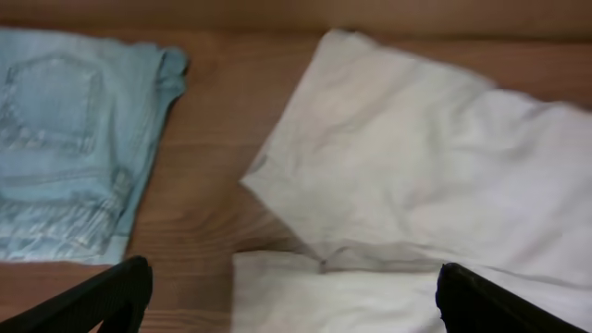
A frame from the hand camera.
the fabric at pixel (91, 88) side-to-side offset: left by 9.7 inches
